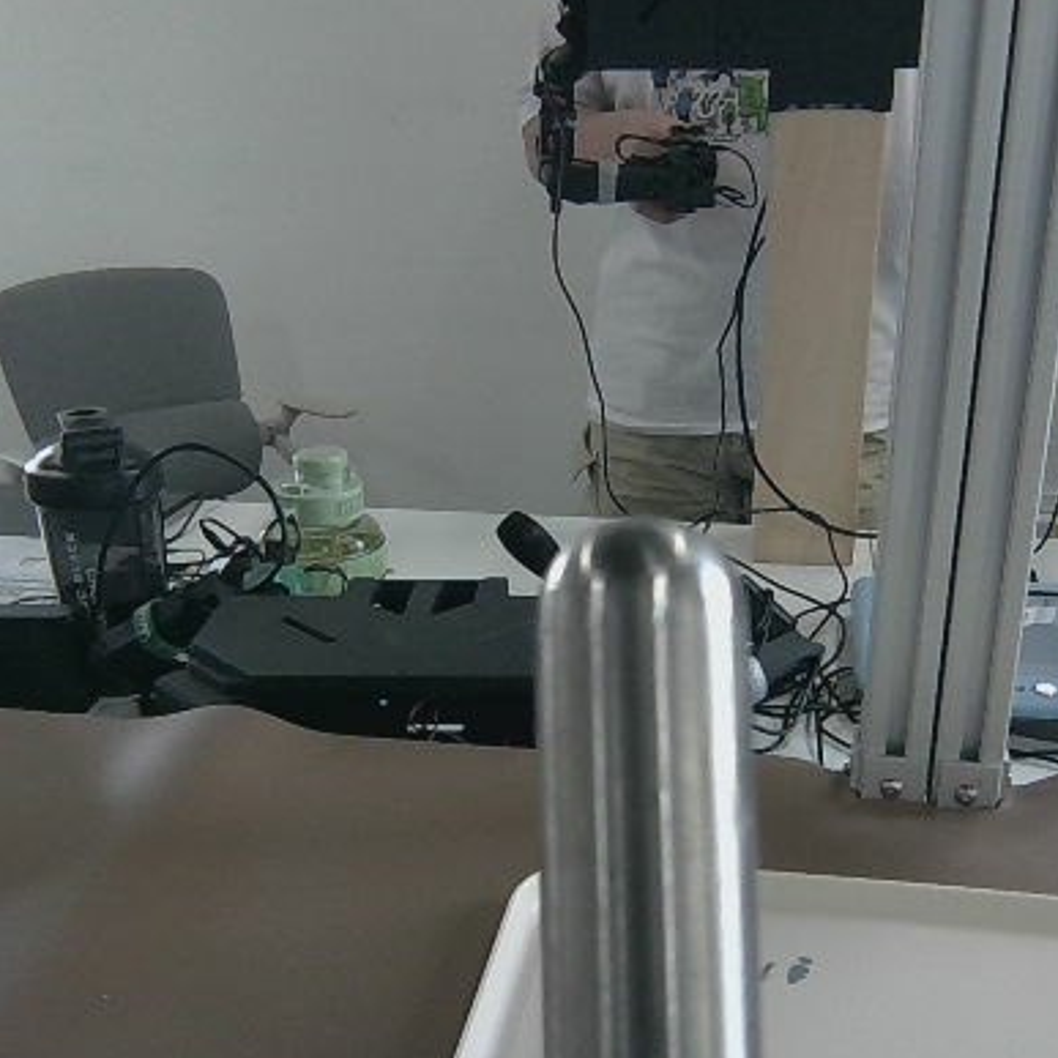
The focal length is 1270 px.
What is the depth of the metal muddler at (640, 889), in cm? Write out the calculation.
True size: about 1.7 cm
Edge pixels: (541, 891), (752, 887)
Size in the image = sqrt((752 - 541)^2 + (891 - 887)^2) = 211 px
Distance = focal length * true size / size in the image = 1270 * 1.7 / 211 = 10.2 cm
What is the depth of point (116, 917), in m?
0.508
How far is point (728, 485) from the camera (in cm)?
154.4
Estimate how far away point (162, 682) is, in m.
0.697
